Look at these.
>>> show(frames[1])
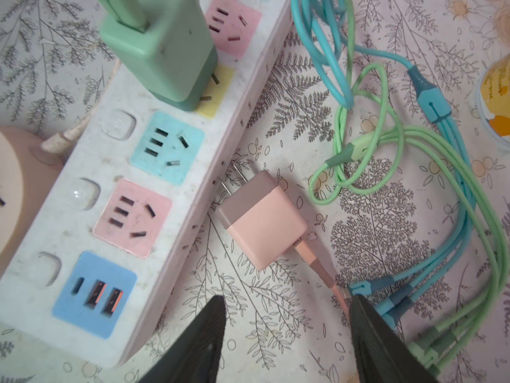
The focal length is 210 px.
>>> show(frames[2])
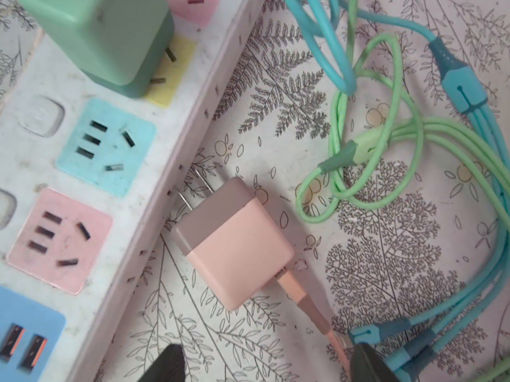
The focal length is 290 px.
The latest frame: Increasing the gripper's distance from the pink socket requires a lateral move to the right.
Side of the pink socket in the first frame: left.
